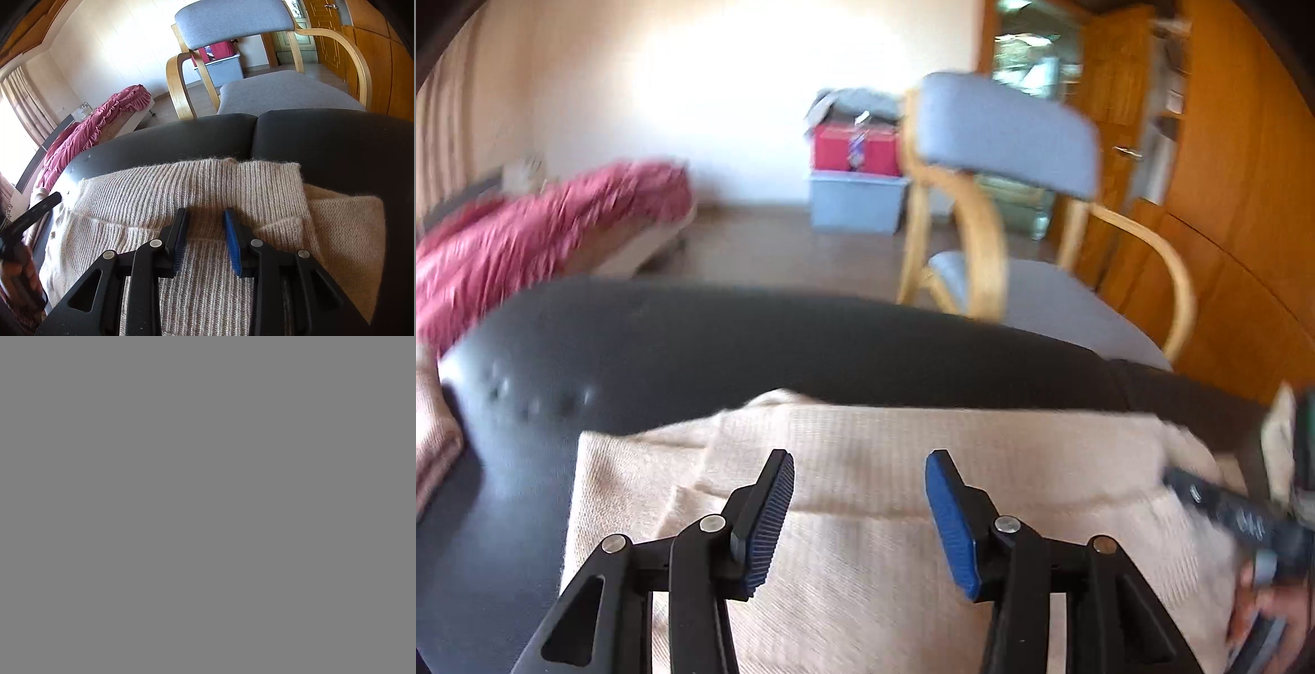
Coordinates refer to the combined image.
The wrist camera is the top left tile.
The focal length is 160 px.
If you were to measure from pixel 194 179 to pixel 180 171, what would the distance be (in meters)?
0.018

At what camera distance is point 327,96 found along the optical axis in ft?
0.976

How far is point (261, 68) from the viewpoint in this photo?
172.6cm

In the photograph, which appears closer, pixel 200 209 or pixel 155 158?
pixel 200 209

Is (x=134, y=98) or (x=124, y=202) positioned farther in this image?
(x=134, y=98)

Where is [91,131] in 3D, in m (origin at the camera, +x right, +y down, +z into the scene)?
(-0.922, -0.328, 1.033)

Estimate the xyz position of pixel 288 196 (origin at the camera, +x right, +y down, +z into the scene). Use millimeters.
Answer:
(59, 18, 99)

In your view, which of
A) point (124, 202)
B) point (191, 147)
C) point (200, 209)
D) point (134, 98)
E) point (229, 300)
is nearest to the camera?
point (229, 300)

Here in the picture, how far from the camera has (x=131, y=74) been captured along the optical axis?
2.050m

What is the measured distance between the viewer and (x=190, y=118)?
0.319m

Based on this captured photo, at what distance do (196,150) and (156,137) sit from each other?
115 millimetres

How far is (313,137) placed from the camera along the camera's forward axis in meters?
0.149

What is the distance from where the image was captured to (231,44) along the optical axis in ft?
4.451

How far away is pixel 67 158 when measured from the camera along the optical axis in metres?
0.835

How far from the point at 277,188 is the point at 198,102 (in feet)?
5.560

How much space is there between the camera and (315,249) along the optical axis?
0.073 metres

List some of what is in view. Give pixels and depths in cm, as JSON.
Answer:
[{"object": "ribbed sweater", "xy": [155, 196], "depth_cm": 12.9}, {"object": "red cover", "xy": [98, 121], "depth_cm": 110.6}]
